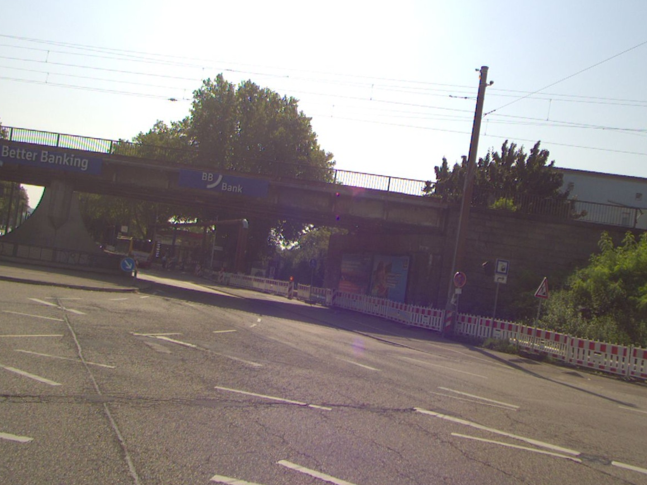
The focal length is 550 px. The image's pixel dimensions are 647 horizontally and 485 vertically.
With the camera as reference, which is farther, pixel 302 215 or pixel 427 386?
pixel 302 215

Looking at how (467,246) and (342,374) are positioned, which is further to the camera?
(467,246)

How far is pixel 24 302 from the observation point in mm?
14207

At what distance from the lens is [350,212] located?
3037 cm

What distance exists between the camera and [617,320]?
67.6 feet

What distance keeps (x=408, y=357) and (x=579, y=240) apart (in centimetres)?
1621

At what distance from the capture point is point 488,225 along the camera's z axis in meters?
28.2

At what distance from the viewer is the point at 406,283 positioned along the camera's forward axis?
29.6 metres

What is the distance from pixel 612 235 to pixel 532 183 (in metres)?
17.4

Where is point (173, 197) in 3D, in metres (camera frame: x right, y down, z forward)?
(-9.50, -2.75, 35.60)

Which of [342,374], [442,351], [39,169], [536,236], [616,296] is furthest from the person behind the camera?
[39,169]

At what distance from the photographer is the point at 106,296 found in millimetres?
19902

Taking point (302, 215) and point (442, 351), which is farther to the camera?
point (302, 215)

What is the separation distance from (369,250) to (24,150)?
67.3 ft

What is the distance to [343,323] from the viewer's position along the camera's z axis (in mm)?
24412

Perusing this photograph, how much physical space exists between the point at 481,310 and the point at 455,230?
174 inches

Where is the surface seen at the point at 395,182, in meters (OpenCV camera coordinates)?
(3.82, -3.00, 29.15)

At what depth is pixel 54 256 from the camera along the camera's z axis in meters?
32.3

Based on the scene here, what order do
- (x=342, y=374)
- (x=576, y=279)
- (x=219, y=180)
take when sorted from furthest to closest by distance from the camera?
(x=219, y=180) > (x=576, y=279) > (x=342, y=374)

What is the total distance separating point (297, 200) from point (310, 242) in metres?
18.5

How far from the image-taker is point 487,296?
91.8 ft

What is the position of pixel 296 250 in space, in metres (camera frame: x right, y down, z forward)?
(-2.51, 0.79, 51.09)

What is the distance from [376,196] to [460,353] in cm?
1153
